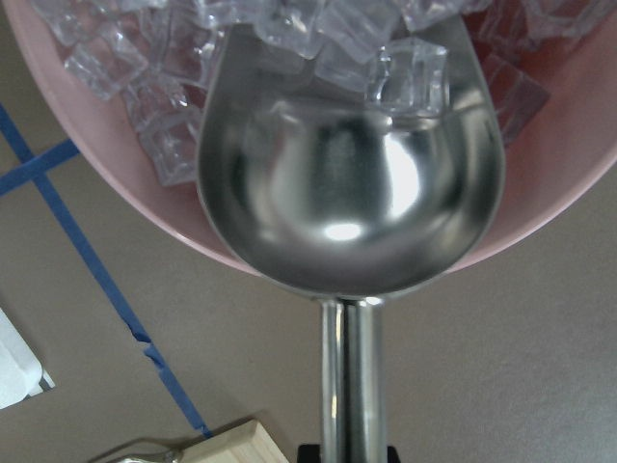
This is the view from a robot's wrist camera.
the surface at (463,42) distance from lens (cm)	14
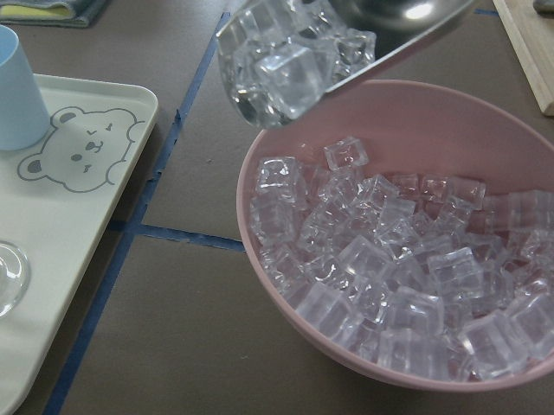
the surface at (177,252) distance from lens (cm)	31
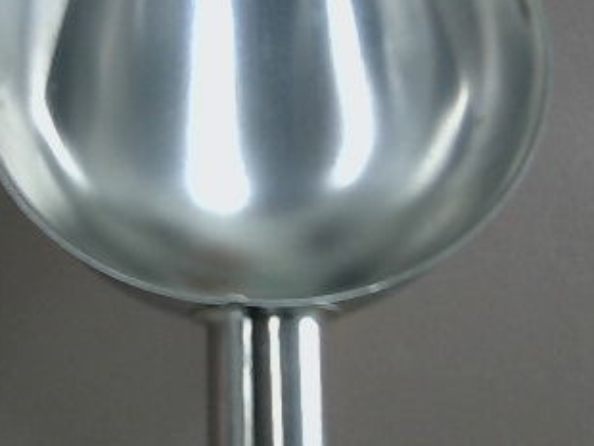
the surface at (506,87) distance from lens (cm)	17
